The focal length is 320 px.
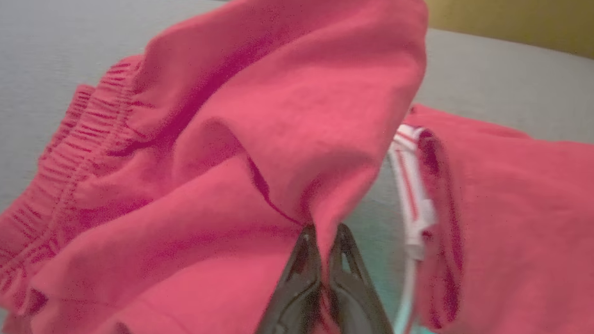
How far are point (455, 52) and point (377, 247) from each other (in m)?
0.235

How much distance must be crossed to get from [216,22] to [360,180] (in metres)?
0.073

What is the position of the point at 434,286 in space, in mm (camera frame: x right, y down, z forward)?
(62, 54, 133)

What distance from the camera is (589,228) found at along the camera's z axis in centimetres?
12.6

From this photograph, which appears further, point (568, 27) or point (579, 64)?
point (568, 27)

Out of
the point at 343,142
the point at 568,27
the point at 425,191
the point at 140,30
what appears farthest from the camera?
the point at 568,27

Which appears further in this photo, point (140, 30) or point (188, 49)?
point (140, 30)

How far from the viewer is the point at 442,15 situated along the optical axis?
0.437 metres

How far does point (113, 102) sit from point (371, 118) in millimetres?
102

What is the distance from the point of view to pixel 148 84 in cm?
12.9

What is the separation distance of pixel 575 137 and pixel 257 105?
9.66 inches

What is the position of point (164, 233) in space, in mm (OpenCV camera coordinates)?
(-44, 22, 105)

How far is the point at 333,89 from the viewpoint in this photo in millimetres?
102

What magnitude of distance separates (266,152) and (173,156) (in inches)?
2.03

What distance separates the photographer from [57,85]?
251mm

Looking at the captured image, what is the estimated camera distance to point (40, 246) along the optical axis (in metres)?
0.120

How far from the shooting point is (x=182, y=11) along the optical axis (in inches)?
13.61

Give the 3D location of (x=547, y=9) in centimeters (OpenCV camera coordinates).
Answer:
(29.5, -18.7, 36.6)

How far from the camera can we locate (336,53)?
10.9 cm

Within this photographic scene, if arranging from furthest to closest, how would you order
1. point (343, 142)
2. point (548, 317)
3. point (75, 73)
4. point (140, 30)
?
point (140, 30) > point (75, 73) > point (548, 317) > point (343, 142)

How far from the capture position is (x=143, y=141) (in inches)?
5.07

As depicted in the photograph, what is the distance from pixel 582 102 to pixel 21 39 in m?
0.496

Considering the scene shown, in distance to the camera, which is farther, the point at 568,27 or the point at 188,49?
the point at 568,27
